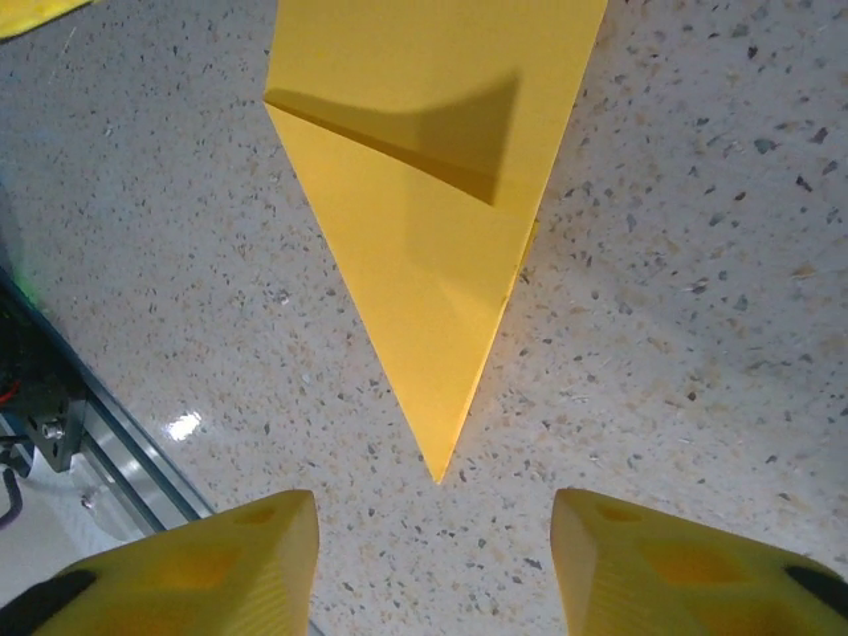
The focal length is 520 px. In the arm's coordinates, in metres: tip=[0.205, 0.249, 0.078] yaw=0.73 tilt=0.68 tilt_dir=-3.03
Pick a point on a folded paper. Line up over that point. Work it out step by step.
Folded paper: pixel (424, 199)
Spot straight below the gripper: (563, 424)
Error right in the image: about -0.039 m
Error up in the image: about 0.066 m
Image right, in the arm's axes = (cos(yaw), sin(yaw)) = (cos(0.73), sin(0.73)) = (0.745, 0.667)
Image up, in the arm's axes = (-sin(yaw), cos(yaw)) = (-0.667, 0.745)
Move = error right * image right + error up * image up = -0.039 * (0.745, 0.667) + 0.066 * (-0.667, 0.745) = (-0.073, 0.023) m
New position = tip + move = (0.205, 0.249) + (-0.073, 0.023) = (0.132, 0.272) m
Length of the move = sqrt((-0.073)^2 + 0.023^2) = 0.077 m
Lined up before moving (within 0.02 m)? 0.077 >= 0.02, so no
